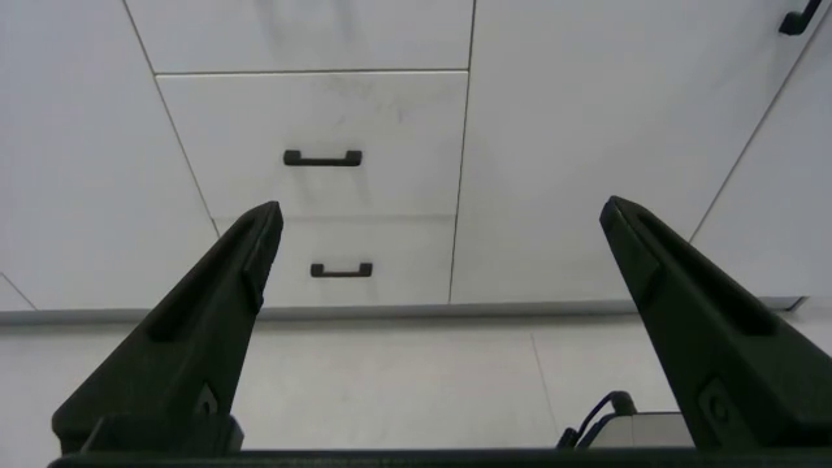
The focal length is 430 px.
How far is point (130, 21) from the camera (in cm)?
46.2
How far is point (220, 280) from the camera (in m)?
0.097
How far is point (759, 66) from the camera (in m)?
0.515
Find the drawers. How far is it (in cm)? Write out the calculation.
Pixel: (312, 143)
Edge pixels: (185, 148), (460, 141)
Apparent size = √((460 - 185)² + (148 - 141)²) = 275 px
Physical size ≈ 36.1 cm
Depth = focal length · physical size / apparent size = 430 · 36.1 / 275 = 56.4 cm
